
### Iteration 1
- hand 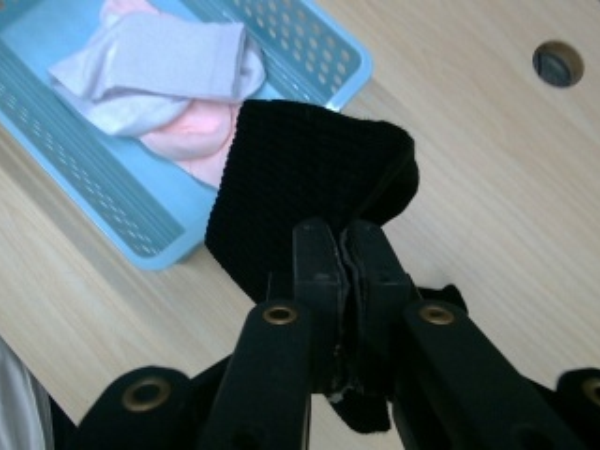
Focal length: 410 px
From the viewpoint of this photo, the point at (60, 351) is 31.4 cm away.
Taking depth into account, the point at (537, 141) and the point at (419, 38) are 14.3 cm apart.

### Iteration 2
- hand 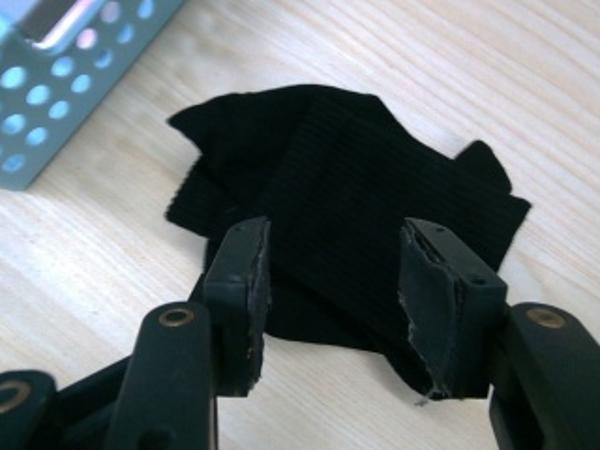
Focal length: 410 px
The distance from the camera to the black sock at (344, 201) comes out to 17.0 cm.
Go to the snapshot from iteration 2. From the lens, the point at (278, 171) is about 16.6 cm away.
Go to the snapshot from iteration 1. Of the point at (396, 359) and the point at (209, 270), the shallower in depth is the point at (396, 359).
